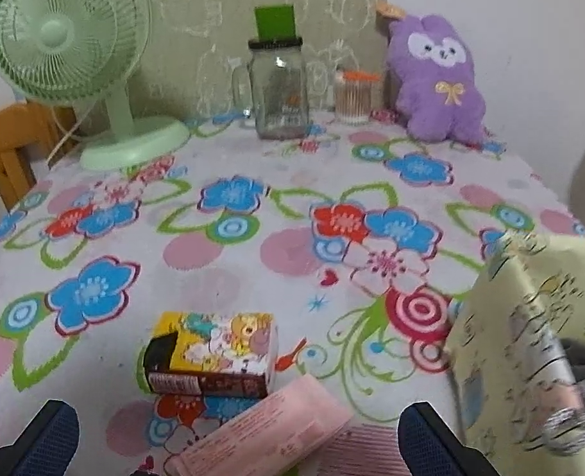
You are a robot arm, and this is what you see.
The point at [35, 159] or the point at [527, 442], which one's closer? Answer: the point at [527, 442]
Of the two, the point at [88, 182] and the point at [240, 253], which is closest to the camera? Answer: the point at [240, 253]
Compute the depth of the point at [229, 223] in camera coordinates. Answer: 367 mm
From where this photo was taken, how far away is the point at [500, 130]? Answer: 662 mm
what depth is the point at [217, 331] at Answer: 224 mm
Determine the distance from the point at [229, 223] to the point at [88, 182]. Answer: 247 mm
